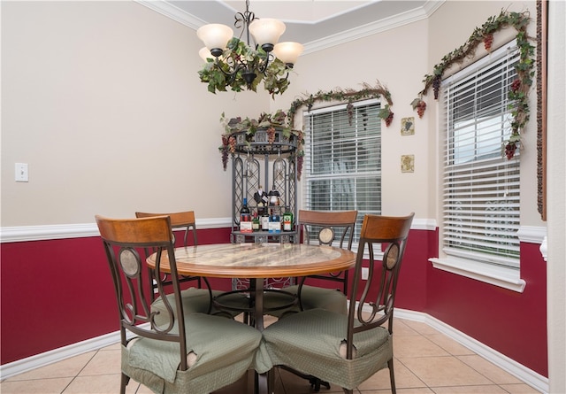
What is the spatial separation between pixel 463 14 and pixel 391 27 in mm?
766

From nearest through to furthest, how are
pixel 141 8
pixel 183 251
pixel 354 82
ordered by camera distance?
pixel 183 251, pixel 141 8, pixel 354 82

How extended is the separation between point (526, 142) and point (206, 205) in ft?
8.54

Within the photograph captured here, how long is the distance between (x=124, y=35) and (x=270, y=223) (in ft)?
6.52

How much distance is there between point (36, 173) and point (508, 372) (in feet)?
10.7

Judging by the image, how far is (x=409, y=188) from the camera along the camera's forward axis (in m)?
3.17

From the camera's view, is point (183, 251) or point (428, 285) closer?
point (183, 251)

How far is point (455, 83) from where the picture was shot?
2.82 meters

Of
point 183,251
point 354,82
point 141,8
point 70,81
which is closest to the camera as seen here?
point 183,251

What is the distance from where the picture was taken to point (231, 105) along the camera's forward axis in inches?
142

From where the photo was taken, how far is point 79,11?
2447mm

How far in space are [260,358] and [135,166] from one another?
1.95 meters

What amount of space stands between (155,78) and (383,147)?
2.18 meters

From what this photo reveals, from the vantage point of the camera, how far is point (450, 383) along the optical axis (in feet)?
6.57

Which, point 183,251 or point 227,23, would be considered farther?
point 227,23

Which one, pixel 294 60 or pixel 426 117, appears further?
pixel 426 117

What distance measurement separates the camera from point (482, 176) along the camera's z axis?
2.53 meters

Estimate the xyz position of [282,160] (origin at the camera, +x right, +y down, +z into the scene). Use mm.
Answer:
(-4, -353, 3326)

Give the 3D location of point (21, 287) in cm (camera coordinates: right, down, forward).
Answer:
(-163, 56, 213)

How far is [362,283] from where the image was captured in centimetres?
324

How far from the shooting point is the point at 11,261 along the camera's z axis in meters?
2.09

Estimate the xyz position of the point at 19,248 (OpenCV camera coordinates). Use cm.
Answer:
(-164, 32, 213)

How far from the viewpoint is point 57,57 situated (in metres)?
2.34
